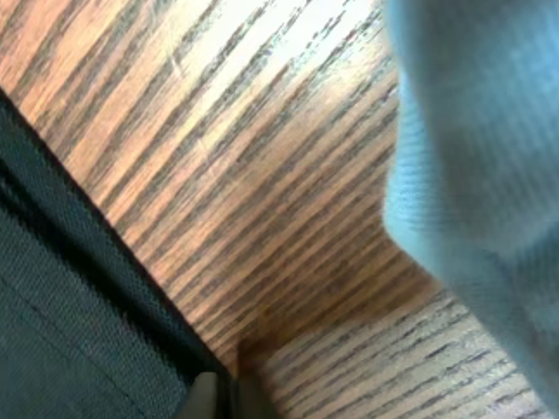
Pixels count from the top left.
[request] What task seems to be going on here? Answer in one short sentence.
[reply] The robot or gripper seems to be handling cloth items on a wooden surface.
[request] For this photo, is point x=57, y=386 or the table at x=248, y=115 closer to the camera? Answer in a sentence.
[reply] The table at x=248, y=115 sits closer.
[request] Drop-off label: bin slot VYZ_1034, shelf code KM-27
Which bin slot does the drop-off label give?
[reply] VYZ_1034
[request] I'd like the distance from the camera to point x=83, y=288. Tell me briefly.
[reply] About 105 millimetres.
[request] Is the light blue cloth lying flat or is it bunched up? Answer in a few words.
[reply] Bunched up, with folds
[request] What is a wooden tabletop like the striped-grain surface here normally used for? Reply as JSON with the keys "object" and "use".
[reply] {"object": "wooden tabletop", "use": "holding things and giving a flat surface to work or eat on"}
